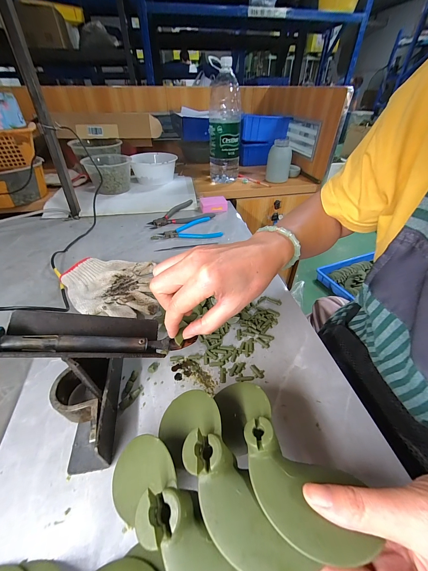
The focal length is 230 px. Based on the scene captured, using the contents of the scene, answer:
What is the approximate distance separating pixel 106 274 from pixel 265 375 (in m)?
0.32

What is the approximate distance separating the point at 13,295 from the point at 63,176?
14.21 inches

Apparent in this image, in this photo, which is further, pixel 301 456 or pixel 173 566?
pixel 301 456

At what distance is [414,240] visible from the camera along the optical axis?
0.21 meters

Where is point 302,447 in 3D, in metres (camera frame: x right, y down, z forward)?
(0.088, 0.161, 0.232)

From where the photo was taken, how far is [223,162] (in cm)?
80.4

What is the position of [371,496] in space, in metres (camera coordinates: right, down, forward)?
(0.096, 0.129, 0.143)

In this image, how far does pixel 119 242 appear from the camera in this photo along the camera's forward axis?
548mm

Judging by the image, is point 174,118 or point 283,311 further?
point 174,118

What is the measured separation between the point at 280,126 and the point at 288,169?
0.808ft

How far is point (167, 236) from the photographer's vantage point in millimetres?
553

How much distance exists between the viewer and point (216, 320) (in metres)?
0.24

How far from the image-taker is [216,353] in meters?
0.31

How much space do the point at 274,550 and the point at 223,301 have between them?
0.556ft

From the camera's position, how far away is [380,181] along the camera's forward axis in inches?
9.82

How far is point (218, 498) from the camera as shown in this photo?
0.15 metres

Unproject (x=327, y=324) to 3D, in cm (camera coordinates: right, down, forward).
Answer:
(22.4, 7.7, 46.1)

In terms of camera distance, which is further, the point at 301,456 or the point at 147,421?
the point at 147,421

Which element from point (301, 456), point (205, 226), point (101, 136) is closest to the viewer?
point (301, 456)

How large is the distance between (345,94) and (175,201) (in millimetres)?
580

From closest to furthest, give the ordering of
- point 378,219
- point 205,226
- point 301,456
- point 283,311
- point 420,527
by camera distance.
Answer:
point 420,527 < point 301,456 < point 378,219 < point 283,311 < point 205,226

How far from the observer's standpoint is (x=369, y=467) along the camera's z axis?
0.715 ft

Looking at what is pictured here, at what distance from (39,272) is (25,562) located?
1.374ft
